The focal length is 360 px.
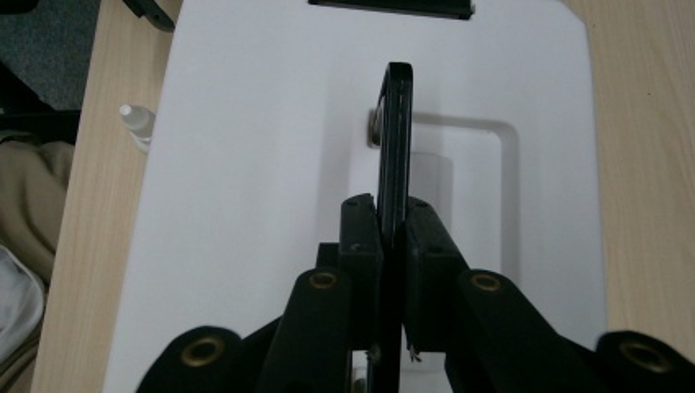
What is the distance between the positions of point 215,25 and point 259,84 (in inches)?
1.35

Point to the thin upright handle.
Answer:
[397, 140]

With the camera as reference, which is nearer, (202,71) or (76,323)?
(202,71)

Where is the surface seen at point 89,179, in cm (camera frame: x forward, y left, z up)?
(27.5, 20.1, 1.3)

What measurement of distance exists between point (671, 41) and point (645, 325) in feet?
0.827

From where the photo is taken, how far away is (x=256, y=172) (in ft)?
0.480

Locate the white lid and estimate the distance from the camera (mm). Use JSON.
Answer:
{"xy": [246, 179], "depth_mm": 146}

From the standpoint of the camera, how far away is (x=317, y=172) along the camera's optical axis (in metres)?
0.140

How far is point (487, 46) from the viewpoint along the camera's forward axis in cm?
15.9

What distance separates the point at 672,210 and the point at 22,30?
4.813 feet

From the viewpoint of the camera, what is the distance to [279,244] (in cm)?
13.1

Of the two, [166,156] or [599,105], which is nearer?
[166,156]

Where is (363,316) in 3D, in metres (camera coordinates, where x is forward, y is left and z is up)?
(0.074, -0.003, -0.025)

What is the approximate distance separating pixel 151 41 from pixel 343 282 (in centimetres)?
31.8

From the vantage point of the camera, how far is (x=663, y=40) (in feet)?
1.052

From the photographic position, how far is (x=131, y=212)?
0.272m

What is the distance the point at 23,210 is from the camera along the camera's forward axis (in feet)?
1.128

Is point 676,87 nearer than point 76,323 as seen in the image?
No

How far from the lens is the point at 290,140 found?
147mm
